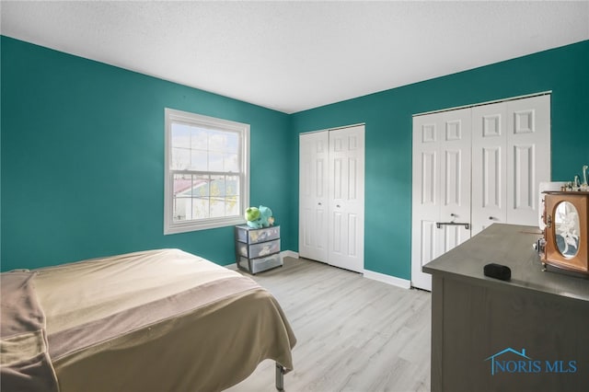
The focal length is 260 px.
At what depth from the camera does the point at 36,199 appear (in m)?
2.37

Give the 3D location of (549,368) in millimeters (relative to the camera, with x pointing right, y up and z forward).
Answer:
(669, -452, 680)

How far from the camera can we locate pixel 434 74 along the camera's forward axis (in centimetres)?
298

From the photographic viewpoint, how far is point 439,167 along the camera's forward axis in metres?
3.05

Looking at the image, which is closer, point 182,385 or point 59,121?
point 182,385

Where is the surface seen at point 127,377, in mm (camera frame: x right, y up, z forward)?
(-700, -761, 1087)

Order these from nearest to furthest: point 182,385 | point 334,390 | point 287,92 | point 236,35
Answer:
point 182,385
point 334,390
point 236,35
point 287,92

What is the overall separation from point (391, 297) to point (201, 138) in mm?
3159

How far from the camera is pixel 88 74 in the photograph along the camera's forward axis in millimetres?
2609

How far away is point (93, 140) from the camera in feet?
8.70

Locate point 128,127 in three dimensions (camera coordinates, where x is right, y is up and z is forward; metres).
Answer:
(-1.84, 0.76, 2.88)

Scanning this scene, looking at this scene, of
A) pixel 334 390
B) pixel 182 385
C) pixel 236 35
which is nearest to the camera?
pixel 182 385

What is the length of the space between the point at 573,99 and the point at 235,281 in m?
3.26

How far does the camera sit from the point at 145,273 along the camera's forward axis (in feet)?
6.33

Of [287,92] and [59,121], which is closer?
[59,121]

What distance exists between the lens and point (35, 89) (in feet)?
7.66

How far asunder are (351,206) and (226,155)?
2.00 m

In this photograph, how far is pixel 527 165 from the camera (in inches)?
99.3

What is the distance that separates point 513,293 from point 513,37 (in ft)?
8.29

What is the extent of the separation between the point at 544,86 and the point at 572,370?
283 centimetres

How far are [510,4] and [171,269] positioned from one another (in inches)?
123

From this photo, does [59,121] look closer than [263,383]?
No

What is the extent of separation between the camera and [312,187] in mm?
4398
